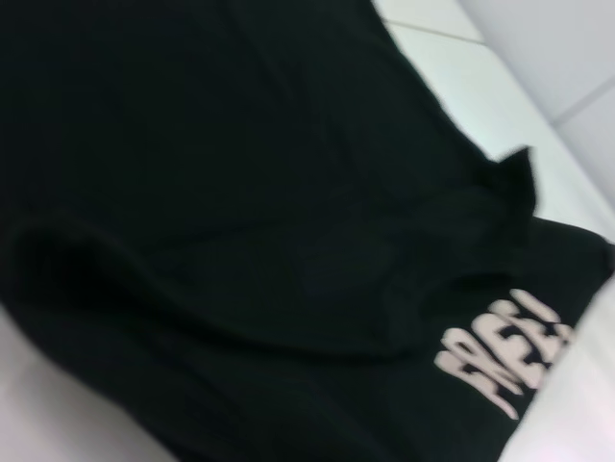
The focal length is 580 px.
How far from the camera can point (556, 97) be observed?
2.835ft

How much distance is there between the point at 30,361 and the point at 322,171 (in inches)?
9.22

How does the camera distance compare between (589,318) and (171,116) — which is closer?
(171,116)

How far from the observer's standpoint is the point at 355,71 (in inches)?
20.45

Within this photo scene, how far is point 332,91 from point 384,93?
0.078 meters

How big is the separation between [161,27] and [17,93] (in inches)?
5.06

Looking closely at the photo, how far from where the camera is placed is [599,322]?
583 mm

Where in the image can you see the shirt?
[241, 213]

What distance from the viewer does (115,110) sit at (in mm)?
307

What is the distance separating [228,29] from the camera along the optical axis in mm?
428

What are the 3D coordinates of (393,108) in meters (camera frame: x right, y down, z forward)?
(0.083, -0.112, 0.525)

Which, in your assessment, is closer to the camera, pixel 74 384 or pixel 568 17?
pixel 74 384

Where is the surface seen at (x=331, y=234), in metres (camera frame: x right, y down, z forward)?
(0.018, 0.000, 0.358)

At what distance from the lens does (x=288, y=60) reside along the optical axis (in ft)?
1.505

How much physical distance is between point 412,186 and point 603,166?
20.32 inches

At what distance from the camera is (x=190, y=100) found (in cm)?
35.1

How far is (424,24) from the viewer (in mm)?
762

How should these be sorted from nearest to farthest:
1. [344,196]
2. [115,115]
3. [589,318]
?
[115,115] < [344,196] < [589,318]
